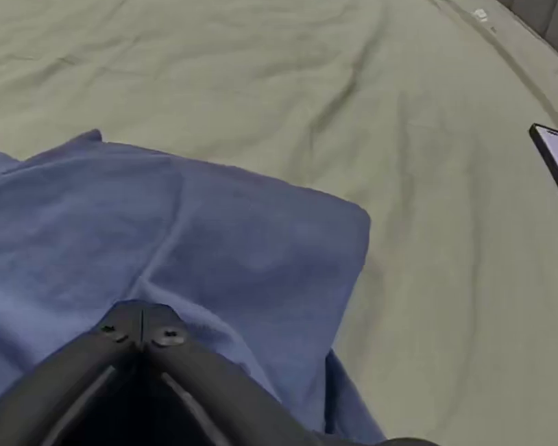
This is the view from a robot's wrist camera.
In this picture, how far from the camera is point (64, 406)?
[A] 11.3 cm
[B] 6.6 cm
B
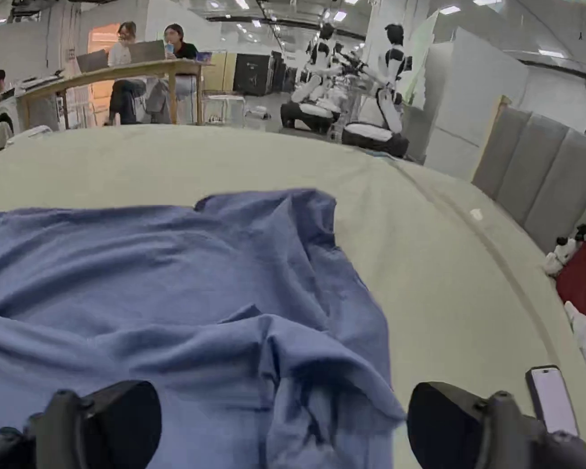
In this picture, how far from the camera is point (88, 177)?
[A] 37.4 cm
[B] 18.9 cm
A
